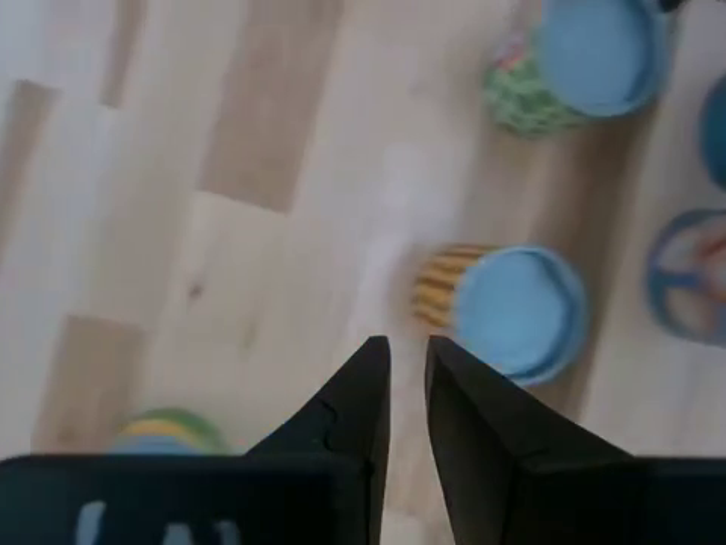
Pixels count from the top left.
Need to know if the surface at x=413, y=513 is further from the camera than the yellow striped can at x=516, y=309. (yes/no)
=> Yes
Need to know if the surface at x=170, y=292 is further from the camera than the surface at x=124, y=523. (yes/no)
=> Yes
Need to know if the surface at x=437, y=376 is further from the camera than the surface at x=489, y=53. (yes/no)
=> No
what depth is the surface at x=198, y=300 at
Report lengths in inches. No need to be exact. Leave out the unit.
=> 10
